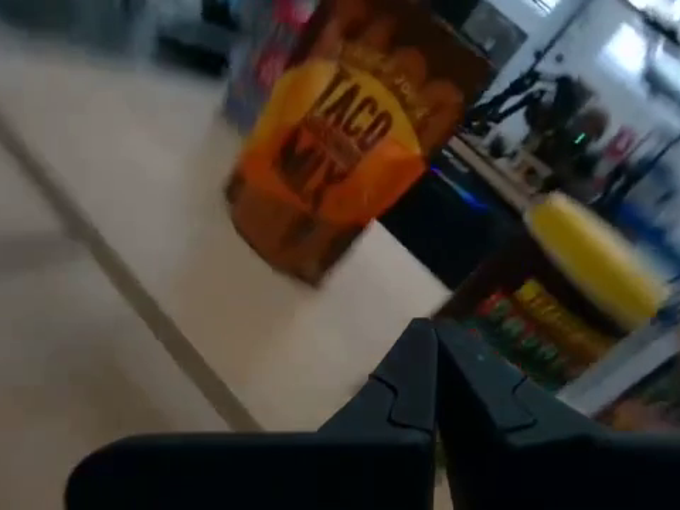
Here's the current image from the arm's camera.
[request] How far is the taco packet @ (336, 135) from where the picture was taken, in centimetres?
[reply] 19.5 centimetres
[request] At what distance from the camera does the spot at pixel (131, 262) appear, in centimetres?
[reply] 17.7 centimetres
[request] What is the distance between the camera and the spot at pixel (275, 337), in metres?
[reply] 0.193 metres
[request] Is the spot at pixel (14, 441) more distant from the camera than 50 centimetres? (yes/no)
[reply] no
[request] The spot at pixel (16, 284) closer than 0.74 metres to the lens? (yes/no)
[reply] yes
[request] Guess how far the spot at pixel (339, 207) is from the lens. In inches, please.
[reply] 7.8 inches
